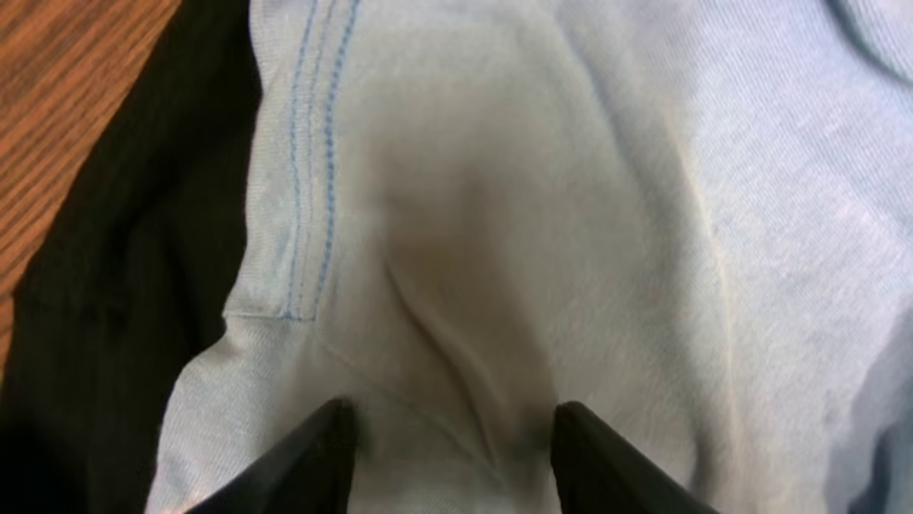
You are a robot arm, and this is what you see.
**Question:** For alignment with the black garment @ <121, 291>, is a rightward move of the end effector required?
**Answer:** No

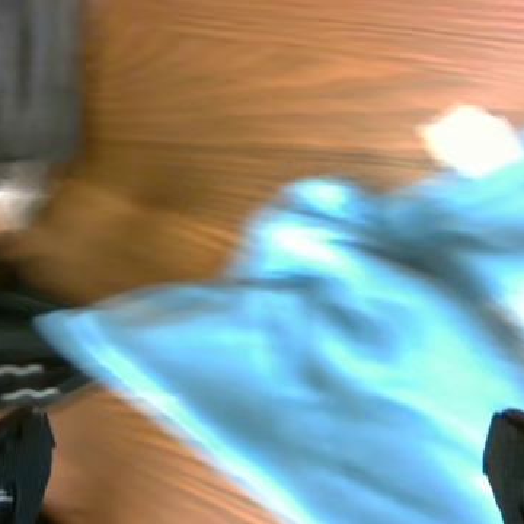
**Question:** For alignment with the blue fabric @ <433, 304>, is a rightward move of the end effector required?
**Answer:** Yes

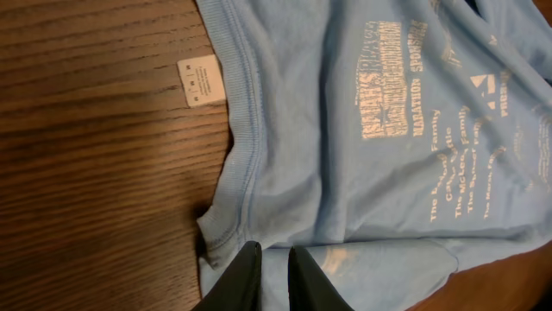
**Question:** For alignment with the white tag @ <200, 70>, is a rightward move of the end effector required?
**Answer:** No

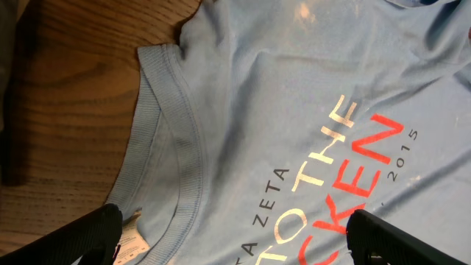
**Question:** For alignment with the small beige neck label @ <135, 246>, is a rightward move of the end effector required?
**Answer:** No

